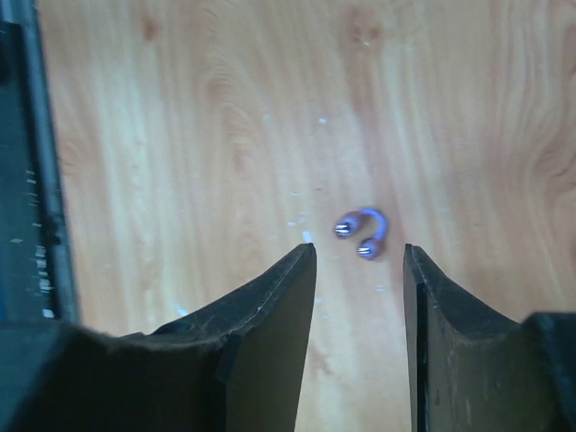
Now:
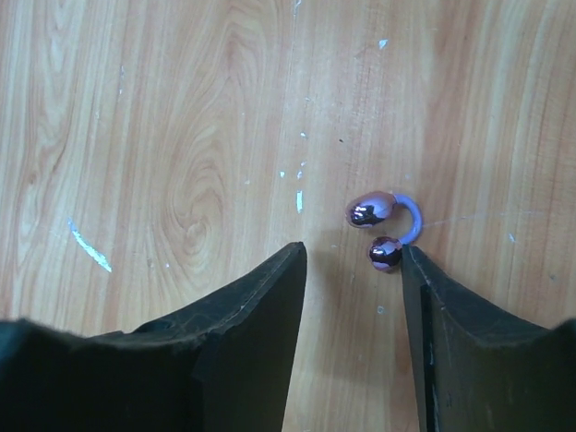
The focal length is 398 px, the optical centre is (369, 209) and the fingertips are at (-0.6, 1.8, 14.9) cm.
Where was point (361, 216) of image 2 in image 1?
[344, 231]
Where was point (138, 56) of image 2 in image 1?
[186, 185]
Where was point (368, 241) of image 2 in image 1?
[354, 246]
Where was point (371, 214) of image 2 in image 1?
[350, 228]
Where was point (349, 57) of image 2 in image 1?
[306, 137]
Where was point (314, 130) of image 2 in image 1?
[300, 189]
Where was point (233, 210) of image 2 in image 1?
[269, 258]
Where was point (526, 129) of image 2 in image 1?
[425, 139]
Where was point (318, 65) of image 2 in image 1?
[289, 149]
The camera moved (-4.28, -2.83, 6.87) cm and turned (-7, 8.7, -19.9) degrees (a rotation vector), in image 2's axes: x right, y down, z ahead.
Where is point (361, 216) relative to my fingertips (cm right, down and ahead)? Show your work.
Same point in image 1: (344, 231)
Lens distortion: small
Without the rotation = (344, 231) rotated by (7, -8.7, 19.9) degrees = (286, 162)
Parallax in x = 286 − 361 = -75 px
Pixels from centre = 286 − 369 = -83 px
Depth = (focal length × move right − pixels from centre × move ahead) / parallax = (398 × (-4.28) − (-83) × 6.87) / (-75) = (-1703.44 − (-570.21)) / (-75) = -1133.23 / (-75) = 15.1 cm
Right of the camera = (x − centre x) × depth / focal length = (361 − 369) × 15.1 / 398 = -0.3 cm
Down from the camera = (y − centre y) × depth / focal length = (216 − 209) × 15.1 / 398 = 0.3 cm
Offset = (right, down, depth) − fingertips = (-0.3, 0.3, 15.1) − (-0.6, 1.8, 14.9) = (0.3, -1.5, 0.2) cm
Between the fingers? maybe
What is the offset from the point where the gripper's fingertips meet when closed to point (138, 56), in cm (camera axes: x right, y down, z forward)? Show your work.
Same point in image 1: (186, 185)
Lens distortion: small
Without the rotation = (186, 185) rotated by (7, -8.7, 19.9) degrees = (133, 53)
Parallax in x = 133 − 138 = -5 px, too small to triangulate
Estimated depth ≈ 17.7 cm
Right of the camera ≈ -10.4 cm
Down from the camera ≈ -6.9 cm
Offset = (right, down, depth) − fingertips = (-10.4, -6.9, 17.7) − (-0.6, 1.8, 14.9) = (-9.8, -8.7, 2.8) cm
Between the fingers? no
